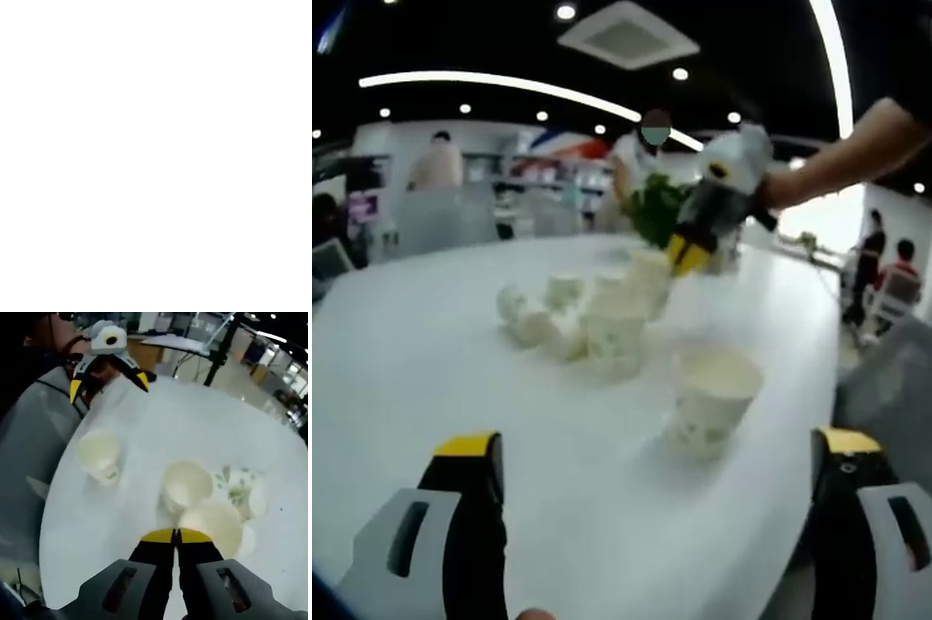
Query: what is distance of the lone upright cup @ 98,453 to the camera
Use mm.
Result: Depth: 200 mm.
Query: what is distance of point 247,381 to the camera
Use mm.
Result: Depth: 2892 mm.
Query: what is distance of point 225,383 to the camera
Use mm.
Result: Depth: 2366 mm.
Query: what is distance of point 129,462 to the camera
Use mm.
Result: Depth: 276 mm.
